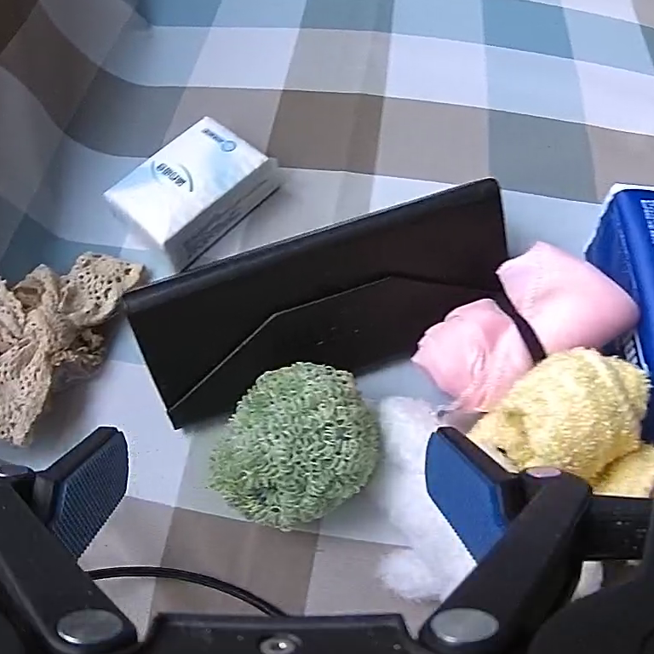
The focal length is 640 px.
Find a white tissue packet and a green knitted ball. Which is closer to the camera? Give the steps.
White tissue packet: pixel (205, 180), depth: about 30.9 cm
Green knitted ball: pixel (295, 449), depth: about 21.4 cm
Depths: 21.4 < 30.9
Closer: green knitted ball
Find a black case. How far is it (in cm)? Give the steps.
Location: (347, 295)
Opposite edges: (145, 361), (506, 249)
Span in pixels = sqrt((506 - 145)^2 + (361 - 249)^2) = 378 px
Physical span: about 16.0 cm
Depth = focal length * physical span / span in pixels = 640 * 16.0 / 378 = 27.1 cm
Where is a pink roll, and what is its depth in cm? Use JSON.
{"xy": [475, 356], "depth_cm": 23.6}
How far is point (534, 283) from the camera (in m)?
0.235
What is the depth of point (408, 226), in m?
0.256
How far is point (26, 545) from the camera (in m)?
0.075
